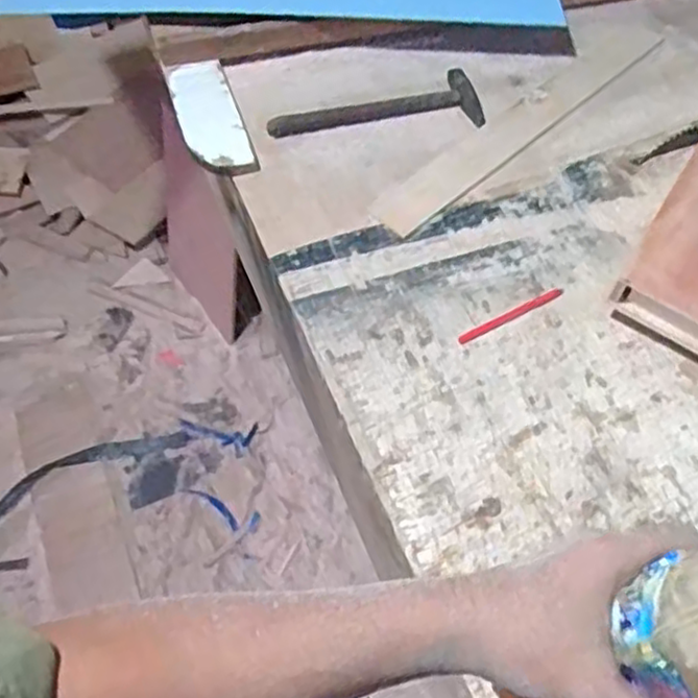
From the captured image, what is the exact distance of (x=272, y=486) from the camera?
4.902 feet

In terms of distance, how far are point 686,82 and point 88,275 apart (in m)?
1.319

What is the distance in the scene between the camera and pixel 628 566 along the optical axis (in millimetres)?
377

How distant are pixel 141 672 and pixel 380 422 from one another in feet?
1.243

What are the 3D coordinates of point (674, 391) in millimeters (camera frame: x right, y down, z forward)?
(331, 44, 712)

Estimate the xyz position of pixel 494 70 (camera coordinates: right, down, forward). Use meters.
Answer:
(0.203, -0.391, 0.972)

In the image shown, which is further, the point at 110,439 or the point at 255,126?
the point at 110,439

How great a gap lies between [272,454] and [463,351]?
83.8cm

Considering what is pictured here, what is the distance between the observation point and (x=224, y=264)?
183.3 centimetres

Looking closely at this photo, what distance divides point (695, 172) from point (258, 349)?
1.057 meters

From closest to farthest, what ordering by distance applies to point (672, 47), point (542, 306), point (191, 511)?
point (542, 306) → point (672, 47) → point (191, 511)

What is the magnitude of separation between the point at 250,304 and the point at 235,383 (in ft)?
0.566

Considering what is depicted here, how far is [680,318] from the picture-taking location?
0.686m

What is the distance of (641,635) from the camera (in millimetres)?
346

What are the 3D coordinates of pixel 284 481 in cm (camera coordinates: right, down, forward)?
(-12.6, 26.2, 149.2)

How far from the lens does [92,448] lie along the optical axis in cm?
150.5

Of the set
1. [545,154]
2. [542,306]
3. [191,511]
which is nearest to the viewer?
[542,306]

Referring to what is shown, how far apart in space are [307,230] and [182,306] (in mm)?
906

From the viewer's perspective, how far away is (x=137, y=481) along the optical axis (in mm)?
1500

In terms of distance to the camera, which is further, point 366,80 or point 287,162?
point 366,80

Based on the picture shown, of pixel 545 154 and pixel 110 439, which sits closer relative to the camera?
pixel 545 154

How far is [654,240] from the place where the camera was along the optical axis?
70.9 cm

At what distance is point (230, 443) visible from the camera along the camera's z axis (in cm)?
153.1
